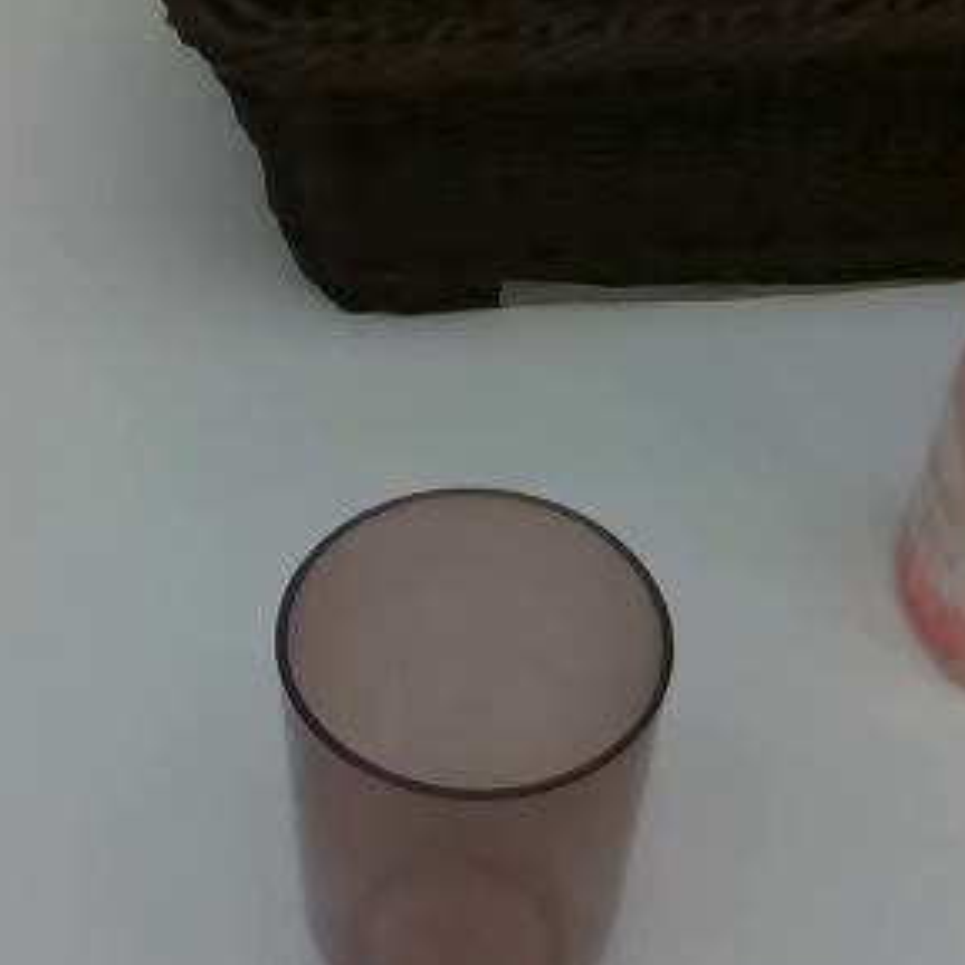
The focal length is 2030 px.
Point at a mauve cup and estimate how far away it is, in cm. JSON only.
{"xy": [474, 645], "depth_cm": 39.9}
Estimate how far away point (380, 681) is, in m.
0.398
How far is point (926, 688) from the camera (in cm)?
47.3
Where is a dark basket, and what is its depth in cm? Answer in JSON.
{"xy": [564, 28], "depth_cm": 46.8}
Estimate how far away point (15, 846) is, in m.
0.439
